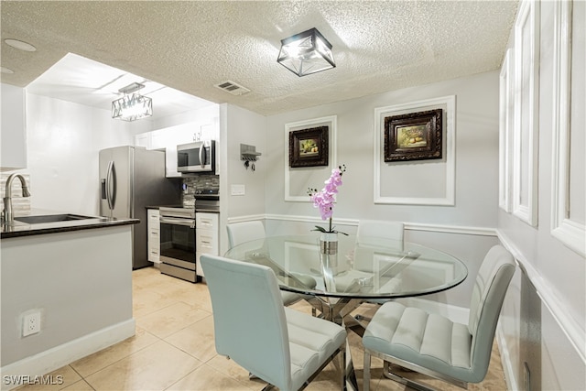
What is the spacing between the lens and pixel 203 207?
133 inches

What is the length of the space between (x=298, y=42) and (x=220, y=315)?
5.61 ft

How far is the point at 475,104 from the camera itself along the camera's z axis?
2.32 m

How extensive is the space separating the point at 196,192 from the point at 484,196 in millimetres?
3853

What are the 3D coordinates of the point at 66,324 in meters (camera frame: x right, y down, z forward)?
(-1.59, 0.91, 1.81)

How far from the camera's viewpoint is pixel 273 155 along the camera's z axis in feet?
11.9

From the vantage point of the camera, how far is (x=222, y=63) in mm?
2148

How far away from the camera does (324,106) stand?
10.4 ft

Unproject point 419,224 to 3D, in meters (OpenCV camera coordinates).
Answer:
(1.26, 0.29, 2.57)

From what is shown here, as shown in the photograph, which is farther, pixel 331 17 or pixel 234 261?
pixel 331 17

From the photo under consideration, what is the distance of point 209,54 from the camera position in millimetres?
2000

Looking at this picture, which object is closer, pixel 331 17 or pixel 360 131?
pixel 331 17

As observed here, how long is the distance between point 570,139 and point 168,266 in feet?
13.3

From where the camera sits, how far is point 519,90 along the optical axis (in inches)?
57.1

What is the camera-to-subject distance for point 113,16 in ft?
5.05

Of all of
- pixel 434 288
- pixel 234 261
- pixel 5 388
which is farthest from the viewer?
pixel 5 388

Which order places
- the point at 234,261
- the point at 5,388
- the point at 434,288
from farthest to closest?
the point at 5,388
the point at 434,288
the point at 234,261

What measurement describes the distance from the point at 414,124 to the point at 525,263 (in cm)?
167

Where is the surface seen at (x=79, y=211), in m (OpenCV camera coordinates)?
(-3.41, 0.25, 4.11)

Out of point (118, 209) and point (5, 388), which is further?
point (118, 209)

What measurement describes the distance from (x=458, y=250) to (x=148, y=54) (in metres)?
3.11

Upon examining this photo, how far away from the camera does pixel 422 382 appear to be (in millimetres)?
1649

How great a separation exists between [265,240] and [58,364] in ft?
5.51
